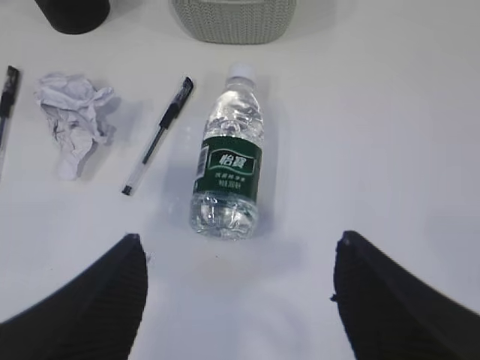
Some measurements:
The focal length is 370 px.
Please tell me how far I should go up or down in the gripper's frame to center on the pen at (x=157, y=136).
6.2 centimeters down
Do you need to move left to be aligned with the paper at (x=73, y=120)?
Yes
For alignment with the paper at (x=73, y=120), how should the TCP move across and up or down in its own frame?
15.7 centimeters to the left, then 3.7 centimeters down
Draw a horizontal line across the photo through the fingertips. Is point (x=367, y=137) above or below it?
Above
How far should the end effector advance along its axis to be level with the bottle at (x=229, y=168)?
19.5 centimeters
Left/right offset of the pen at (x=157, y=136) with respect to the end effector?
8.2 centimeters to the left
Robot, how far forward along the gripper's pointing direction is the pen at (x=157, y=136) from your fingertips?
27.9 centimeters
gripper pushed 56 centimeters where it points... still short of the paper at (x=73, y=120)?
No
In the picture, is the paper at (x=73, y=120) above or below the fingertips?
Above
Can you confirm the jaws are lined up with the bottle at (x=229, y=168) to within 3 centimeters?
No
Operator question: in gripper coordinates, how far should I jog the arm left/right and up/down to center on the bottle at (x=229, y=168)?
0.4 centimeters to the left, then 6.3 centimeters down
